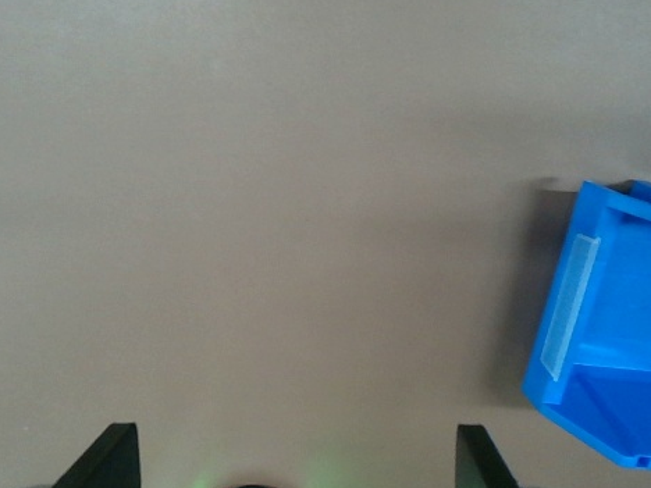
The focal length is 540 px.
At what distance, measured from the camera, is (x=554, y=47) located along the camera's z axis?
49.9 cm

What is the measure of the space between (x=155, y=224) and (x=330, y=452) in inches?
13.83

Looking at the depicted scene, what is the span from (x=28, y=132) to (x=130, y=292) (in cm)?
19.2

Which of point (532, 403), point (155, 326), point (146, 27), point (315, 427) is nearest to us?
point (146, 27)

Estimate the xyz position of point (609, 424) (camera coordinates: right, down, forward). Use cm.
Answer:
(28.8, 18.3, 53.4)

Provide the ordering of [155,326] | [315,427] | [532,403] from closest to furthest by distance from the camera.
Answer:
1. [532,403]
2. [155,326]
3. [315,427]

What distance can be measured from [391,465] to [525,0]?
0.542 m

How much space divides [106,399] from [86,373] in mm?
41

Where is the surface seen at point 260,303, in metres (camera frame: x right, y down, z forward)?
(-0.072, 0.066, 0.598)

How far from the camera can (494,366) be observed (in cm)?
61.9

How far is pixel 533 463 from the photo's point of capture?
2.190ft

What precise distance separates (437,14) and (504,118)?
0.117 metres

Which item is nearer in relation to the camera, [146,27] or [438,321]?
[146,27]

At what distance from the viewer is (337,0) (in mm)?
490

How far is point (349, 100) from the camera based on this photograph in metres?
0.520

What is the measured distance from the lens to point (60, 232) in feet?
1.886

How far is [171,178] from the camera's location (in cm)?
55.1

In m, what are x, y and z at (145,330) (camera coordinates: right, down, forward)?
(-0.205, 0.098, 0.613)

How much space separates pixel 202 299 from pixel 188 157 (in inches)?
6.20

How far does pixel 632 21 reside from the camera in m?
0.489

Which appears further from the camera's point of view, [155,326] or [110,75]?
[155,326]

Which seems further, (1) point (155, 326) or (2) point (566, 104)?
(1) point (155, 326)

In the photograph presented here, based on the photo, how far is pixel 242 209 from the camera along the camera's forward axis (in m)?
0.561
